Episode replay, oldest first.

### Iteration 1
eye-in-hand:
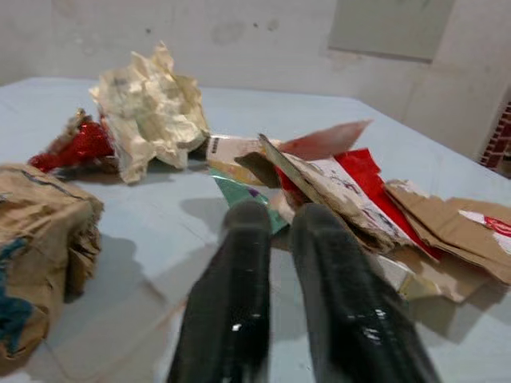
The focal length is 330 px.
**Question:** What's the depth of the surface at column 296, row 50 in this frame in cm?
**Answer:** 81.9 cm

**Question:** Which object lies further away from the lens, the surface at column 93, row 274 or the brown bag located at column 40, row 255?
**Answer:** the surface at column 93, row 274


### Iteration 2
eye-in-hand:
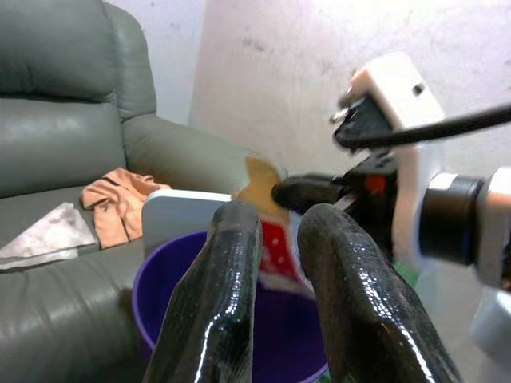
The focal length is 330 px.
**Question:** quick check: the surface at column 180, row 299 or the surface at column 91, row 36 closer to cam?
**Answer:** the surface at column 180, row 299

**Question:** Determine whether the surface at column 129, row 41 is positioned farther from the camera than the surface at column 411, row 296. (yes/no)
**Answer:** yes

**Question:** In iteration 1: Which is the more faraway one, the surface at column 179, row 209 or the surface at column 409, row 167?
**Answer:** the surface at column 409, row 167

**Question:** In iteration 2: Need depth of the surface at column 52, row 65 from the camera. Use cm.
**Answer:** 85.4 cm

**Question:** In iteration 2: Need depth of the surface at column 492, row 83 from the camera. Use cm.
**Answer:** 84.8 cm

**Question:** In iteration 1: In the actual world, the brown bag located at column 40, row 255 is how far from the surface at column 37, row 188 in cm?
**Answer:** 6.9 cm

